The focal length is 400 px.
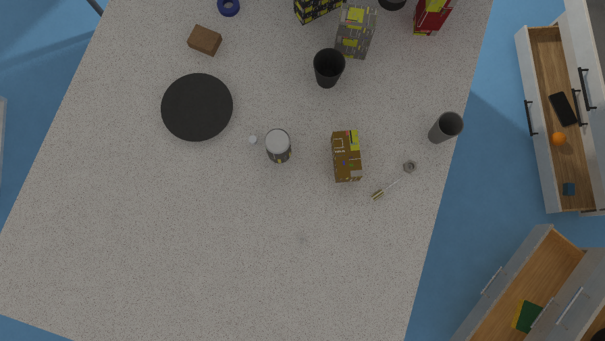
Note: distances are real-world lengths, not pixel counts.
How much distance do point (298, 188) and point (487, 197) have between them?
105.5cm

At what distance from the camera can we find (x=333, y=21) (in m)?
1.184

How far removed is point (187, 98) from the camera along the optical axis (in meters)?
1.131

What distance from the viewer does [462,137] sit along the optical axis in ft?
5.890

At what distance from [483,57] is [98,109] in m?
1.651

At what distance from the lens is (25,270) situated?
1.043 metres

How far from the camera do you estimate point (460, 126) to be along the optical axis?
1020 millimetres

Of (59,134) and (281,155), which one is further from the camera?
(59,134)

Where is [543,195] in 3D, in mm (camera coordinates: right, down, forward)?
(1048, 110, 1725)

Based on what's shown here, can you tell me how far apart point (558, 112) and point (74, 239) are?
1958 millimetres

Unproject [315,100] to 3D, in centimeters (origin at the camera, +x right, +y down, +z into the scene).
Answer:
(3.8, -20.0, 113.7)

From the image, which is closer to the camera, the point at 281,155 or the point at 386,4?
the point at 281,155

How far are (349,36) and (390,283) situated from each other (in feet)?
2.159

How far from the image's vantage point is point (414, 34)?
117.6 cm

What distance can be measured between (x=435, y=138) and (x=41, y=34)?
6.119 feet

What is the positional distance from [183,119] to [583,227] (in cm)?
171.1

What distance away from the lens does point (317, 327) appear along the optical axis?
3.355 ft

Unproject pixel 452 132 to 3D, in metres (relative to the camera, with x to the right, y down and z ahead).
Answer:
(0.401, -0.102, 1.067)

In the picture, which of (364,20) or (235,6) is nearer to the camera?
(364,20)

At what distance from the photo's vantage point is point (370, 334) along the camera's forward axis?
1.020 m

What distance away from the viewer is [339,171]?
102.4 centimetres
